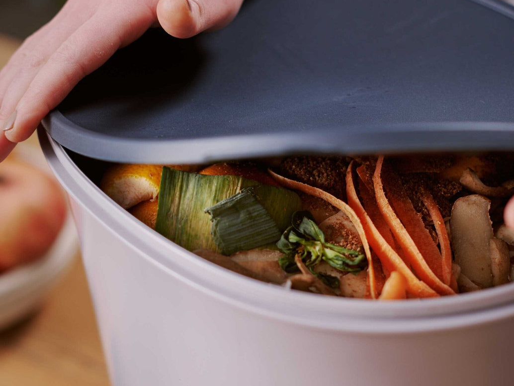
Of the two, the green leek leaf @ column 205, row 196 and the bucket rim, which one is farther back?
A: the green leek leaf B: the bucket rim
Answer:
A
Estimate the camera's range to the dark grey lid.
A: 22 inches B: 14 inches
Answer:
A
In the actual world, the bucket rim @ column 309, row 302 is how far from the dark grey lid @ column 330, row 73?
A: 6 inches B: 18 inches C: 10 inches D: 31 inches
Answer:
A
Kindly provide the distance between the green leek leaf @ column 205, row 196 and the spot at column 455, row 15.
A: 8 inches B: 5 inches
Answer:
A
